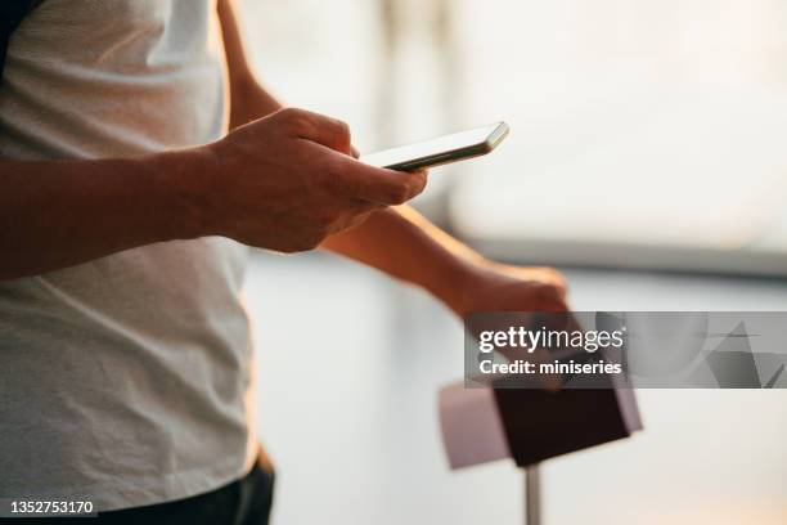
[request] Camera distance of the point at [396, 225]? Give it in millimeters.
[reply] roughly 1132 mm
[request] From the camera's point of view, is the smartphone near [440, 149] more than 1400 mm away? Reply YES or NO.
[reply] NO
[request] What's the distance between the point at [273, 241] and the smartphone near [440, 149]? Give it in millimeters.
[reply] roughly 128 mm
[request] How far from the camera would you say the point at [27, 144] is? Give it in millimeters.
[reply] roughly 933 mm
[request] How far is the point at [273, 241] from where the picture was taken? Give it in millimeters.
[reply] roughly 904 mm
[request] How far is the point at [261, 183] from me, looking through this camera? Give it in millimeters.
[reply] roughly 872 mm
